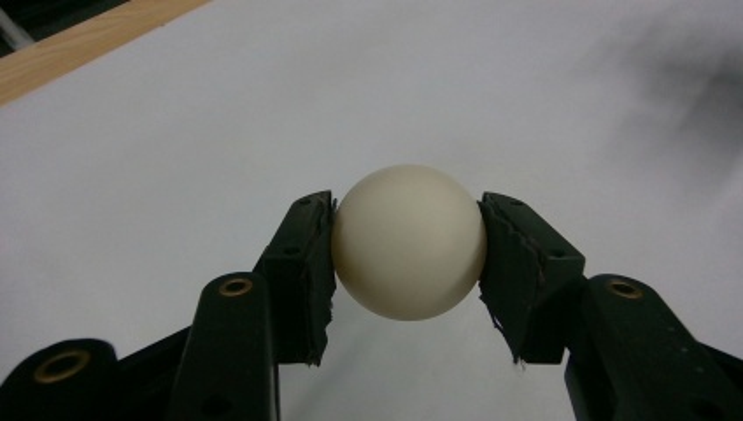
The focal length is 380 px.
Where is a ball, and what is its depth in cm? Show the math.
Location: (409, 227)
Edge pixels: (408, 165), (408, 320)
Size in pixels = 320 - 165 = 155 px
Real size ~ 3.4 cm
Distance from the camera = focal length * real size / size in pixels = 380 * 3.4 / 155 = 8.3 cm
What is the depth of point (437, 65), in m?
0.304
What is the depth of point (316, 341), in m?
0.071
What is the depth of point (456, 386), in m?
0.178
